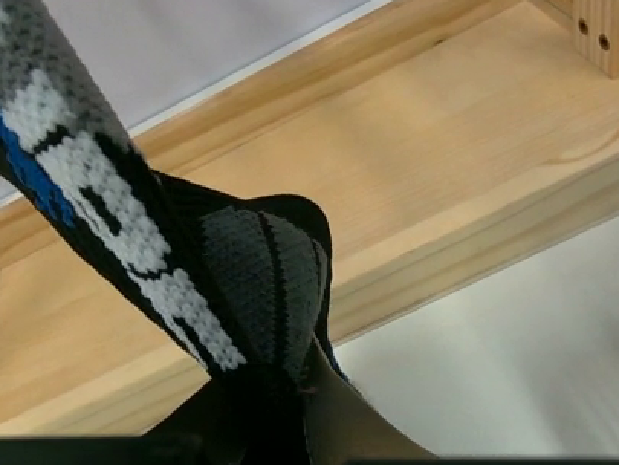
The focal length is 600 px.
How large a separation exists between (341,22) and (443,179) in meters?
0.253

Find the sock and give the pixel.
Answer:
(87, 184)

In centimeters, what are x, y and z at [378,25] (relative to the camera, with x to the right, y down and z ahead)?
(5.3, -16.1, 47.6)

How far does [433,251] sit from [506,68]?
20.0 cm

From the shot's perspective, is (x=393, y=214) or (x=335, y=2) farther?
(x=335, y=2)

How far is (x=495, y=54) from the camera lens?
46.8 centimetres

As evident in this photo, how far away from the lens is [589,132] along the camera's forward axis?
0.390 meters

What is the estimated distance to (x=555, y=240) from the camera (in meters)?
0.349

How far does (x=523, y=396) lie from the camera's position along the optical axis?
303 millimetres

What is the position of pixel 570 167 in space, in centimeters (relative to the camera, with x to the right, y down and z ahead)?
(13.6, -3.4, 31.9)

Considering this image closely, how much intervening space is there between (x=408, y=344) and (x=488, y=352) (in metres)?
0.044

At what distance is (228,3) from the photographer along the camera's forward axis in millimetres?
586

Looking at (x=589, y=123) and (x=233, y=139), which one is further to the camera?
(x=233, y=139)

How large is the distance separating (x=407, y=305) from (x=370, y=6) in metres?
0.351

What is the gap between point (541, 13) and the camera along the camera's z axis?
0.479 metres

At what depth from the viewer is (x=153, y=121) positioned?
60.1cm

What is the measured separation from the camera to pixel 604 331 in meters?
0.310
